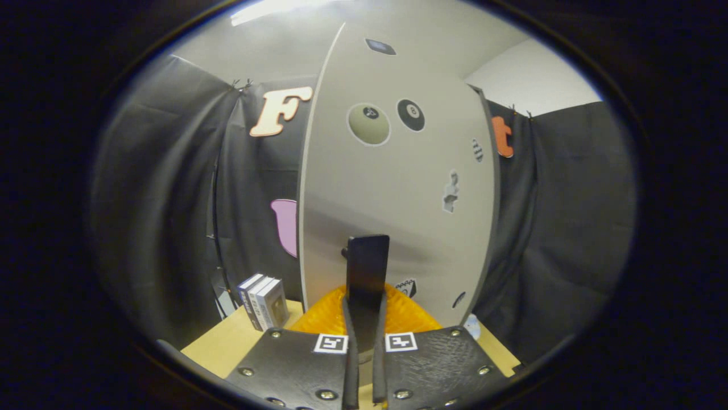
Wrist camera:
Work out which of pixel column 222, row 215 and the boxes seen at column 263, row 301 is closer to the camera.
boxes seen at column 263, row 301

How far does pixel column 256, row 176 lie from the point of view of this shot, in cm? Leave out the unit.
61.4

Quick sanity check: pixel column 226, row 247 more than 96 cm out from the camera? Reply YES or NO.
NO

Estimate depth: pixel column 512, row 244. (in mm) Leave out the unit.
774

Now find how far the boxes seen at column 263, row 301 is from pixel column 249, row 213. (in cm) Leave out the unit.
38.0

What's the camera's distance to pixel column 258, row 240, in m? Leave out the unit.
0.626

